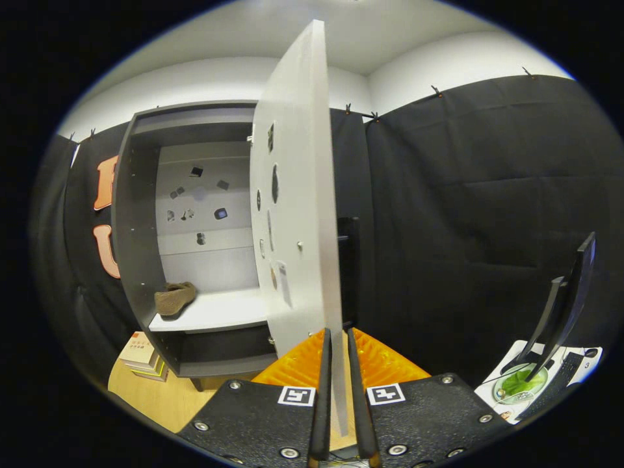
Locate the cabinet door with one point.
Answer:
(296, 195)

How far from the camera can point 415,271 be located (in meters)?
0.95

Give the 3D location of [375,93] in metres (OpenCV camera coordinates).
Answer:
(0.400, -1.137, 1.124)

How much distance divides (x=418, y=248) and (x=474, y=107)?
84.1cm

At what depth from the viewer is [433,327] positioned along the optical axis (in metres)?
0.84

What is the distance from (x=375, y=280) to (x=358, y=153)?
824 millimetres

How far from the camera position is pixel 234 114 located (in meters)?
0.45

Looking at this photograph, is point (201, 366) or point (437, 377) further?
point (201, 366)

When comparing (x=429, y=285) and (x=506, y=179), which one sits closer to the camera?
(x=506, y=179)

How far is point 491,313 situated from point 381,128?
1.25 m

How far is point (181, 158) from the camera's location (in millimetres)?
632

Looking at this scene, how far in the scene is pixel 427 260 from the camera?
886 millimetres

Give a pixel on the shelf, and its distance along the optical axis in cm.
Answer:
(219, 311), 49.9 cm

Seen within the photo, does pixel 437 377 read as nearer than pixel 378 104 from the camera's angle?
Yes

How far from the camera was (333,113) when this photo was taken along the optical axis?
1012mm

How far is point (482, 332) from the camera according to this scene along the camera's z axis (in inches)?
23.56

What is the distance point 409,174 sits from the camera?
959 mm

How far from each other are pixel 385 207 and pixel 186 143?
100.4 centimetres

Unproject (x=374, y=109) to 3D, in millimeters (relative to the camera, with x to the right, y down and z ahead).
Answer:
(388, -964, 1150)

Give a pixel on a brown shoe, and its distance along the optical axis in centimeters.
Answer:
(174,297), 44.3 centimeters
